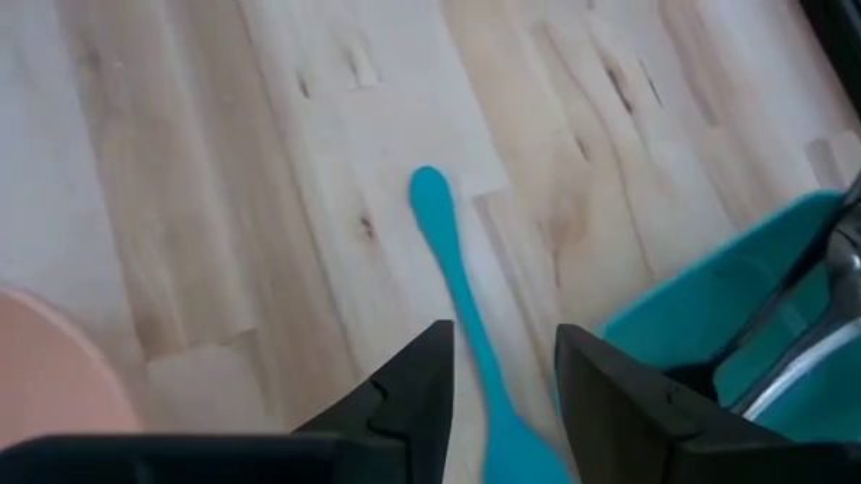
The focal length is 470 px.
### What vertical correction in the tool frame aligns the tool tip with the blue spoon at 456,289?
Down: 0.033 m

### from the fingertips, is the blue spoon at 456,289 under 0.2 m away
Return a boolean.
True

